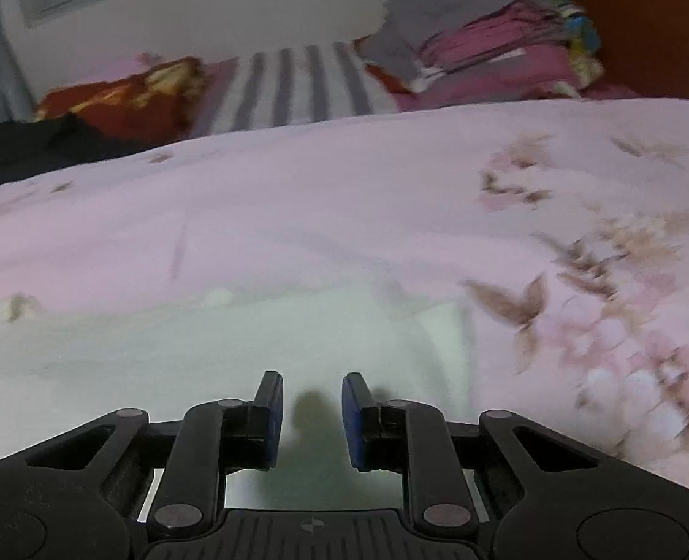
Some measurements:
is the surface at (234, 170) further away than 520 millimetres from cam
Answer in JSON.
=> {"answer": false}
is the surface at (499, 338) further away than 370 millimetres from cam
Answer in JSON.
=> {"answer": false}
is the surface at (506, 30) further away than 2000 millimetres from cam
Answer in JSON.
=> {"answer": false}
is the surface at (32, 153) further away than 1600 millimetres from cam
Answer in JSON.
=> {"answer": false}
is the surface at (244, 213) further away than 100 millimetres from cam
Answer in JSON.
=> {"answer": true}
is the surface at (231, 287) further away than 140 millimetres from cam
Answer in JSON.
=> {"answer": true}
